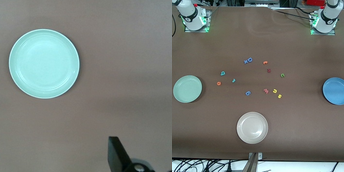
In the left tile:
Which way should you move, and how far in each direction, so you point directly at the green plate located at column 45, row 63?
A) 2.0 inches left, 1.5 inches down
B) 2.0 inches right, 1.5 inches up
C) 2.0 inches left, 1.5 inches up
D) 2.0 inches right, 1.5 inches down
C) 2.0 inches left, 1.5 inches up
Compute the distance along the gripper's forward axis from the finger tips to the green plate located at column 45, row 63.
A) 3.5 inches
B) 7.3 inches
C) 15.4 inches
C) 15.4 inches
